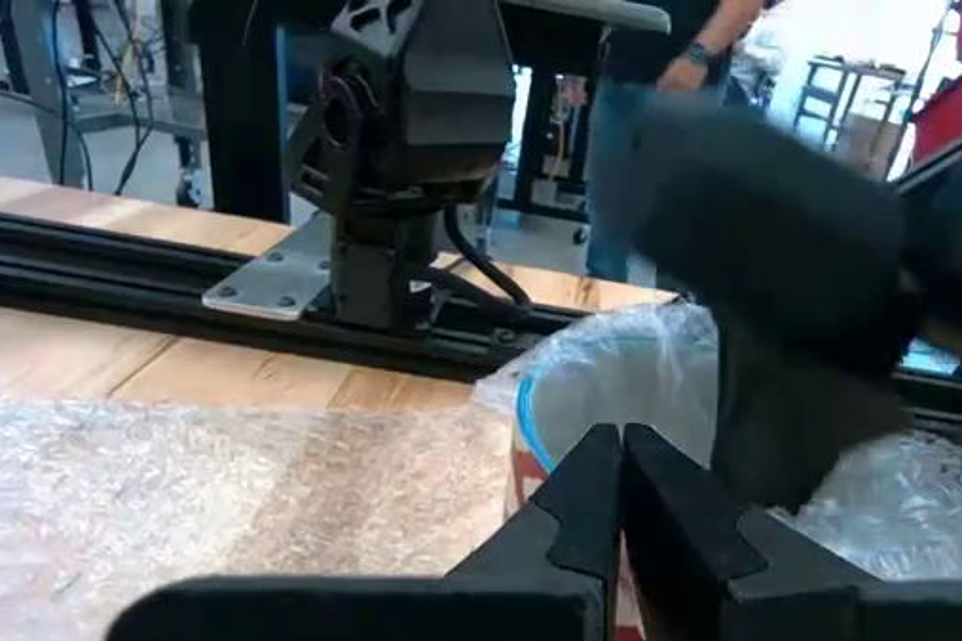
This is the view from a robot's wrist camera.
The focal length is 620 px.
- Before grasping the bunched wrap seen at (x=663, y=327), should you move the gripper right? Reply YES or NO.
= YES
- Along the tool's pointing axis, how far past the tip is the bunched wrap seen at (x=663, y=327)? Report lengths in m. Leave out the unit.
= 0.055
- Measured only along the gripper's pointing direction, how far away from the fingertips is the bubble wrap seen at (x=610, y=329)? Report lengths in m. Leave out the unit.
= 0.054
